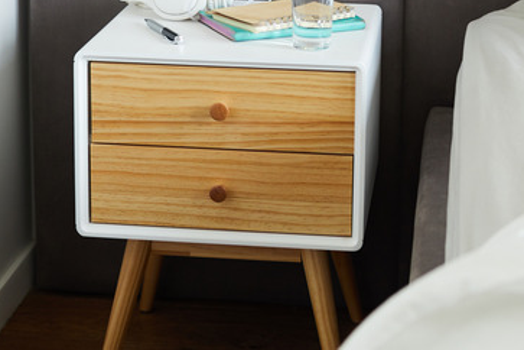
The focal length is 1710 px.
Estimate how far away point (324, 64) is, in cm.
235.2
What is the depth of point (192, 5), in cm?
249.9
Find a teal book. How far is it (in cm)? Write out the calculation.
Location: (274, 32)
Edges: (201, 22), (365, 26)
Size in pixels = sqrt((365 - 201)**2 + (26 - 22)**2) = 164 px
True size ~ 23.6 cm
Depth = focal length * true size / size in pixels = 1710 * 23.6 / 164 = 246.1 cm
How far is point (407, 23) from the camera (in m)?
2.72
